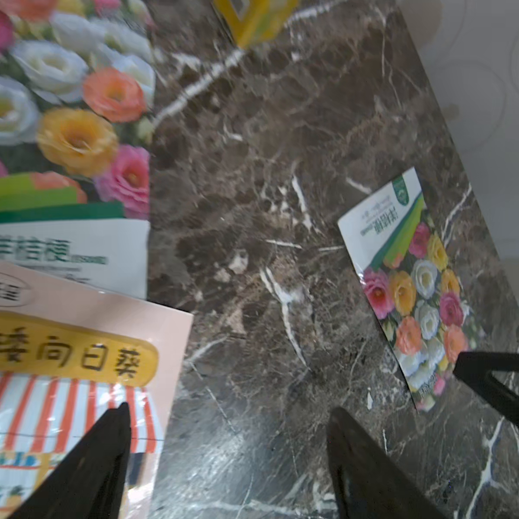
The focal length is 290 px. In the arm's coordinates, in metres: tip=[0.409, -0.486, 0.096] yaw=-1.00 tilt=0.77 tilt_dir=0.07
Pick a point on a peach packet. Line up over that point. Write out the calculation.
Peach packet: pixel (46, 359)
Spot straight below the gripper: (167, 379)
Error right in the image ~ -0.060 m
Error up in the image ~ 0.014 m
Image right, in the arm's axes = (cos(yaw), sin(yaw)) = (cos(-1.00), sin(-1.00)) = (0.540, -0.841)
Image up, in the arm's axes = (-sin(yaw), cos(yaw)) = (0.841, 0.540)
Move = error right * image right + error up * image up = -0.060 * (0.540, -0.841) + 0.014 * (0.841, 0.540) = (-0.021, 0.058) m
Target = tip + move = (0.409, -0.486) + (-0.021, 0.058) = (0.388, -0.428) m
Distance to move = sqrt((-0.021)**2 + 0.058**2) = 0.062 m
Lined up already (within 0.02 m)? 0.062 >= 0.02, so no
